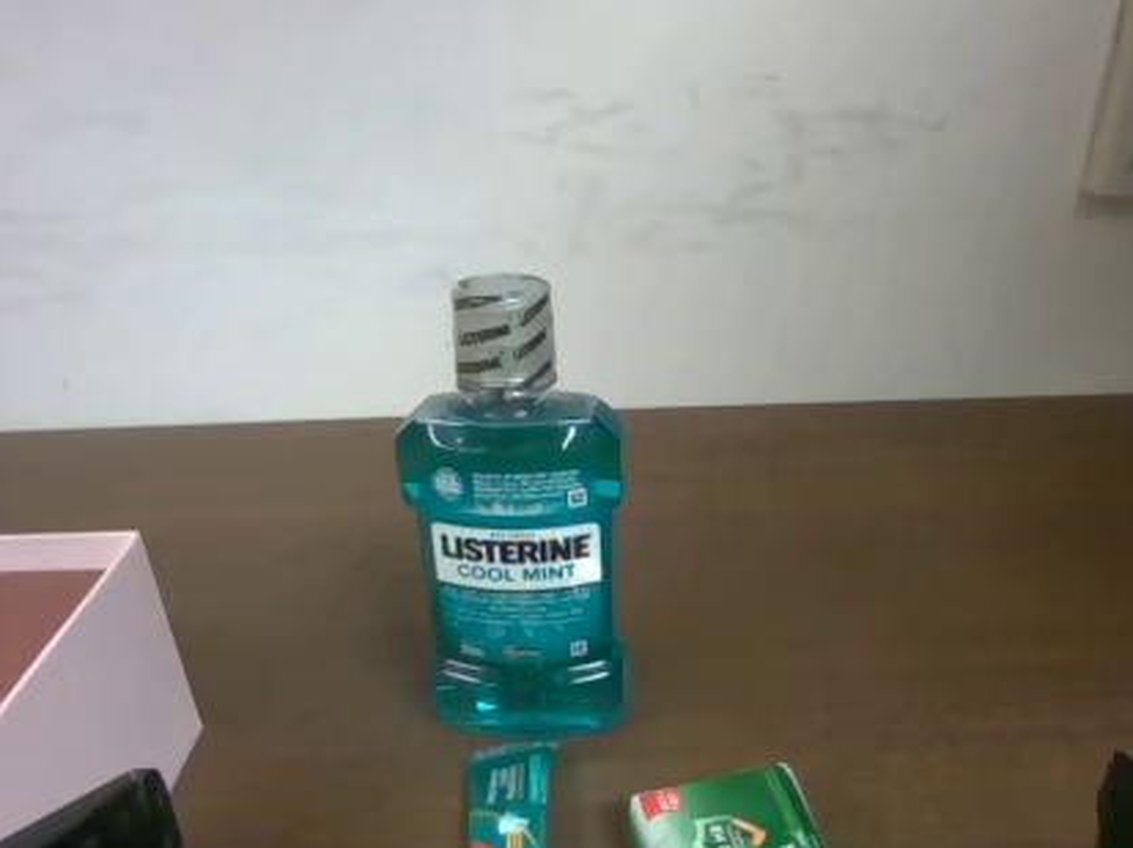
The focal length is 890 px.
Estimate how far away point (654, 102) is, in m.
0.538
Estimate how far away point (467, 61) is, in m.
0.523
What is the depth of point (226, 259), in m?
0.573
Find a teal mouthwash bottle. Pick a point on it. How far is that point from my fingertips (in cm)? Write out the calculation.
Where the fingertips would meet: at (602, 818), depth: about 9.5 cm
Teal mouthwash bottle: at (511, 443), depth: about 28.6 cm
Forward = object depth - fingertip depth = 28.6 - 9.5 = 19.1 cm
Right of the fingertips: about -2.9 cm
Down from the fingertips: about -5.0 cm
Total distance = sqrt(forward^2 + right^2 + down^2) = sqrt(19.1^2 + (-2.9)^2 + (-5.0)^2) = 20.0 cm
